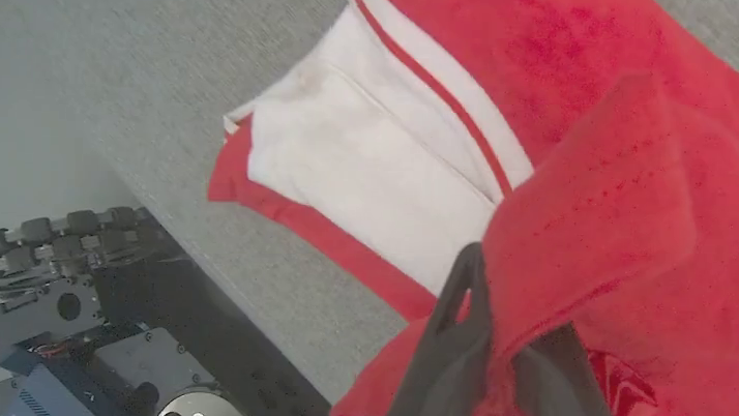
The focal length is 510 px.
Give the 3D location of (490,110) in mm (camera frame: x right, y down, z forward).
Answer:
(40, -32, 165)

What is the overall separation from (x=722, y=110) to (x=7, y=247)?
0.56 m

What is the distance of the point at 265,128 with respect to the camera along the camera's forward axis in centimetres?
19.8

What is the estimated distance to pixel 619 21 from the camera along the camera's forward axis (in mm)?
148

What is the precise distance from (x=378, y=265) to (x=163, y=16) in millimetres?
145

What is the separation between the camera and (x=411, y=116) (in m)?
0.18

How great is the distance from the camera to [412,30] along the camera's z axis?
0.566 feet

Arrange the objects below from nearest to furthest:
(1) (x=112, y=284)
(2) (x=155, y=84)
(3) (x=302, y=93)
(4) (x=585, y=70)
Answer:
1. (4) (x=585, y=70)
2. (3) (x=302, y=93)
3. (2) (x=155, y=84)
4. (1) (x=112, y=284)

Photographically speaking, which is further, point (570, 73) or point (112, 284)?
point (112, 284)

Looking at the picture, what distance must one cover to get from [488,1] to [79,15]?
0.20 meters

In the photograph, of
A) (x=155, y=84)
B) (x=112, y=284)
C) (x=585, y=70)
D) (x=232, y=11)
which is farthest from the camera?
(x=112, y=284)

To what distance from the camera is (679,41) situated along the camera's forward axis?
146 millimetres

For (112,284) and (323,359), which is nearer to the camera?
(323,359)

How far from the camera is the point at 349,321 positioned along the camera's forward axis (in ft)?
0.71

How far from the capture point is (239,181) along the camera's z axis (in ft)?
0.68

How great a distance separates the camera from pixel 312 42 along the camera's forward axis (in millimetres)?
207

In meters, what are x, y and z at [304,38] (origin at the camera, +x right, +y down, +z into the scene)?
(-0.024, -0.066, 0.208)

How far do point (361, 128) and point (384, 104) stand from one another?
0.039 feet

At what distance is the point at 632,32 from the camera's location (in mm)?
147

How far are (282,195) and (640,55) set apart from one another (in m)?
0.13

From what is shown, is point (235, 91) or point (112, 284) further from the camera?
point (112, 284)

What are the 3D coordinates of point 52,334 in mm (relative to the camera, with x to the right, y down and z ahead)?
(-287, 117, 537)

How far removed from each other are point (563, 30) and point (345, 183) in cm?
9.0
